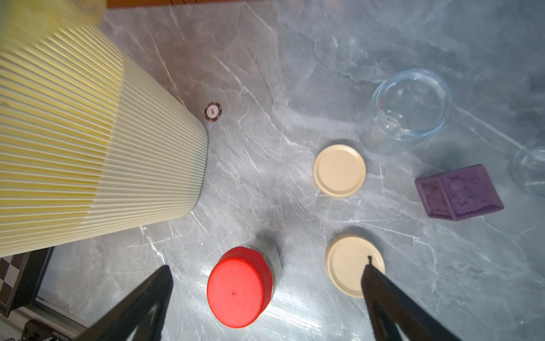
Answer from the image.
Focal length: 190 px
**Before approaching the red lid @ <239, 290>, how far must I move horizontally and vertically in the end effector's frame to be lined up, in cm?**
3.0 centimeters left and 11.2 centimeters down

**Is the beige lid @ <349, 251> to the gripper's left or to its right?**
Right

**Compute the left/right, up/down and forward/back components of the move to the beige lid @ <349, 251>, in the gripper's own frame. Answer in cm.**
12.3 centimeters right, 14.8 centimeters down and 14.3 centimeters forward

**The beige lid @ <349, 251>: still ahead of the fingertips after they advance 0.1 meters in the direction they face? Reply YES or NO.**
YES

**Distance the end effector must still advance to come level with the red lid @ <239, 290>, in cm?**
About 6.3 centimeters

